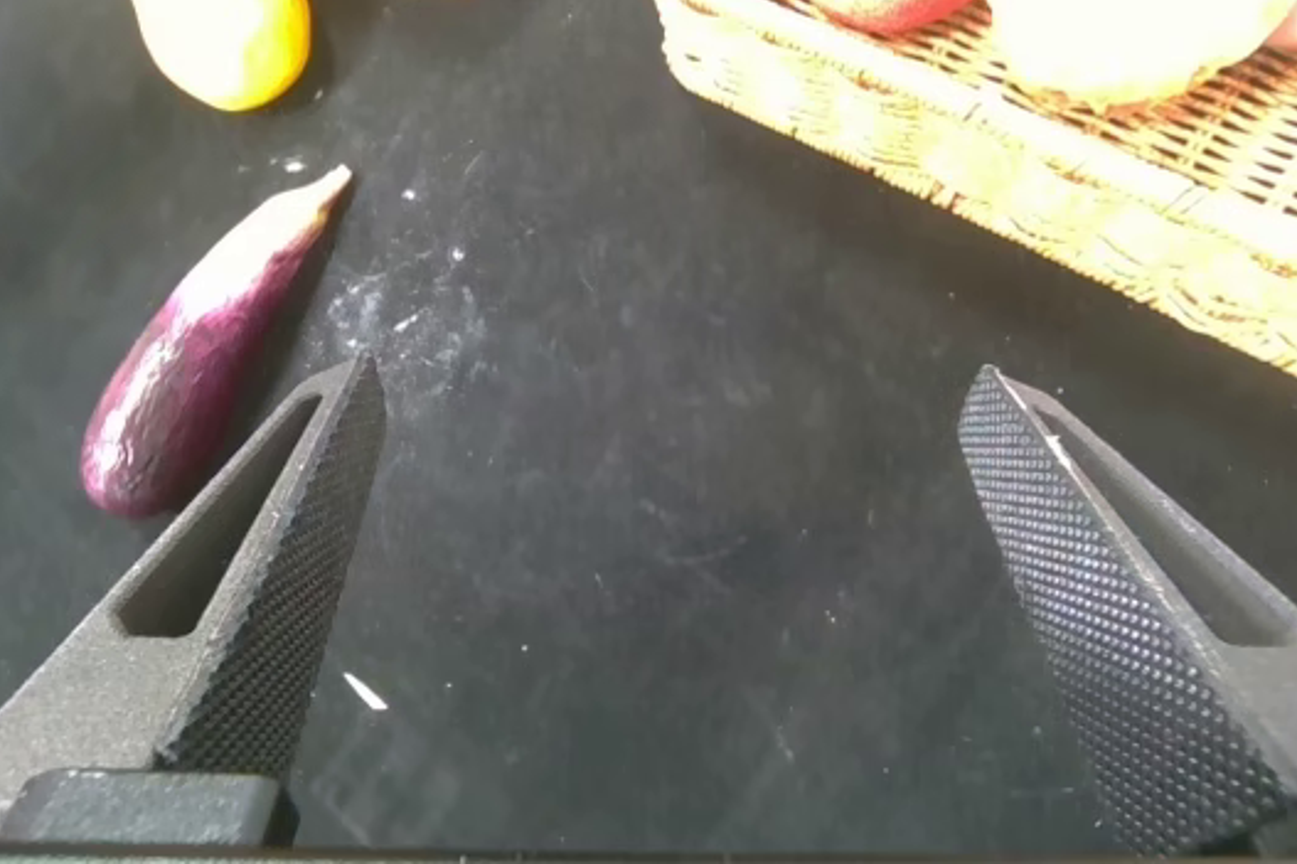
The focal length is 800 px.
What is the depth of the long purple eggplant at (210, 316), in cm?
33.4
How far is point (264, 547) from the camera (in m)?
0.089
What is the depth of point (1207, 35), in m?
0.210
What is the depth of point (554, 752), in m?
0.286
